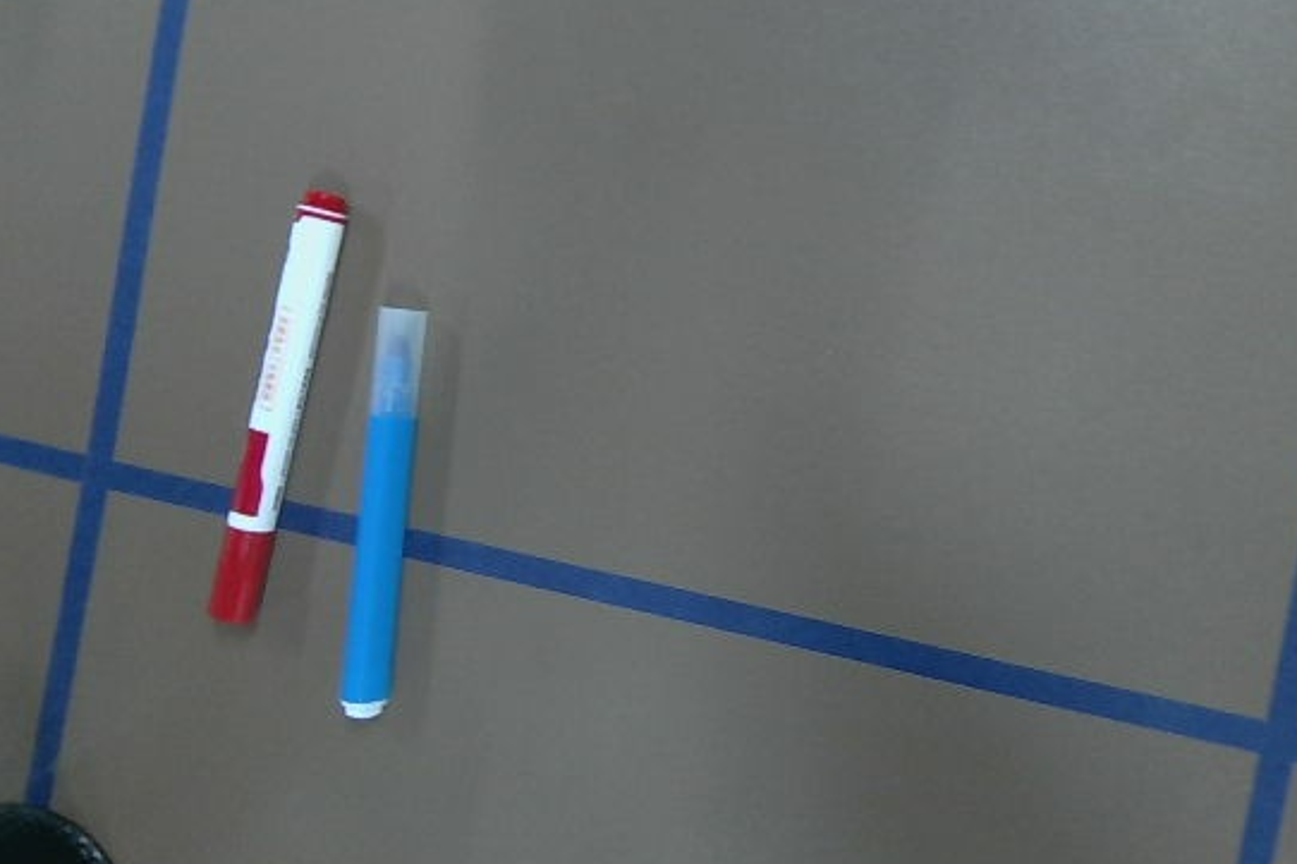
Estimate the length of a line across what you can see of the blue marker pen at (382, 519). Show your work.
Actual size: about 13.0 cm
Edges: (363, 715), (403, 310)
Size in the image = sqrt((403 - 363)^2 + (715 - 310)^2) = 407 px
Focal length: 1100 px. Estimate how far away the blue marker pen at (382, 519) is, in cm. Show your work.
Depth = focal length * actual size / size in the image = 1100 * 13.0 / 407 = 35.1 cm
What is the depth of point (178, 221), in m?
0.38
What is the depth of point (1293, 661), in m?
0.33
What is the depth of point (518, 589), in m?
0.36
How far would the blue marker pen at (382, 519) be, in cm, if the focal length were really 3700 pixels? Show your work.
Depth = focal length * actual size / size in the image = 3700 * 13.0 / 407 = 118.2 cm
